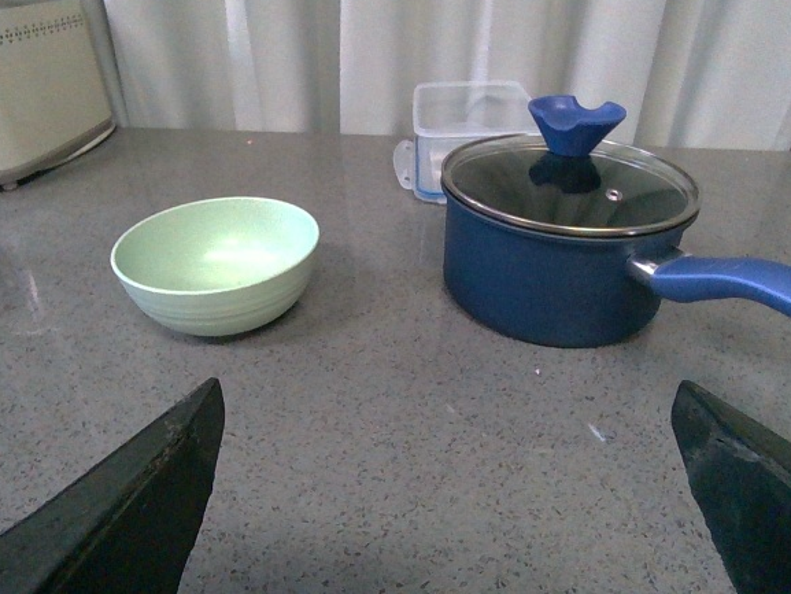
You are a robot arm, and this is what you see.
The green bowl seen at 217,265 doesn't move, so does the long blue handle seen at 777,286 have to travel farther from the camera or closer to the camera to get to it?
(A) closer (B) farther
(B) farther
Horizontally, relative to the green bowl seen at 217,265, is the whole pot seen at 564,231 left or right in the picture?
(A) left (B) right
(B) right
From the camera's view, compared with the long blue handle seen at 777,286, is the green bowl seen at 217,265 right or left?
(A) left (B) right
(A) left
